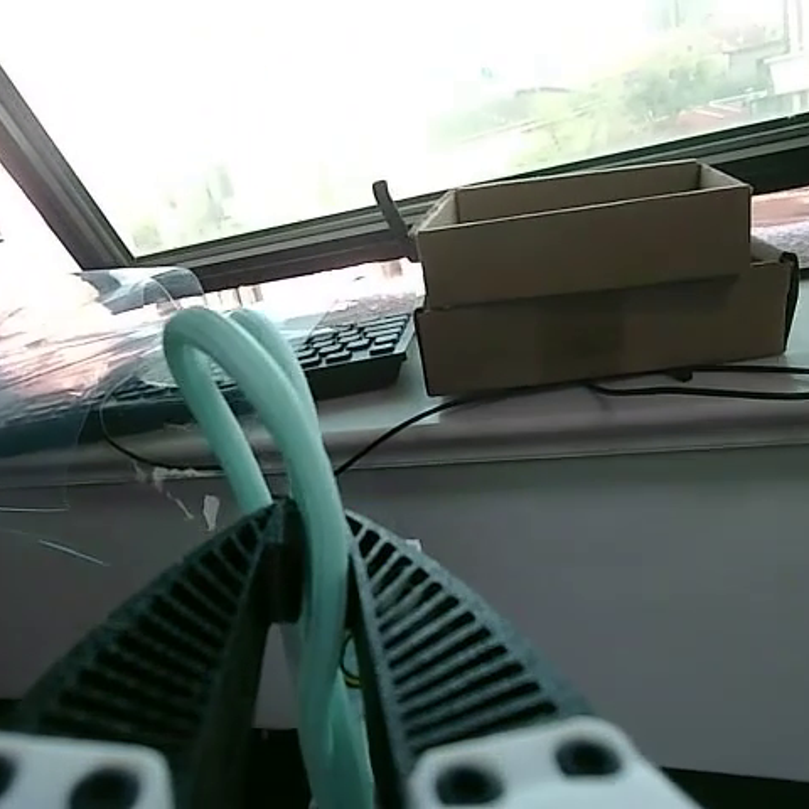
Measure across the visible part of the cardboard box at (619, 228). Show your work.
Actual span ≈ 14.7 cm
Endpoints: (420, 251), (748, 214)
Apparent span = √((748 − 420)² + (251 − 214)²) = 330 px
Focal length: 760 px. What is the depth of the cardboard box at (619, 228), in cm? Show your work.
Depth = focal length × actual span / apparent span = 760 × 14.7 / 330 = 33.9 cm
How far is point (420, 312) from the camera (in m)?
0.384
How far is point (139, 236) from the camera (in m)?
0.856
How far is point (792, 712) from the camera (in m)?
0.417
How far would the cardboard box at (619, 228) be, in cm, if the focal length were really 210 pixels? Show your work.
Depth = focal length × actual span / apparent span = 210 × 14.7 / 330 = 9.4 cm
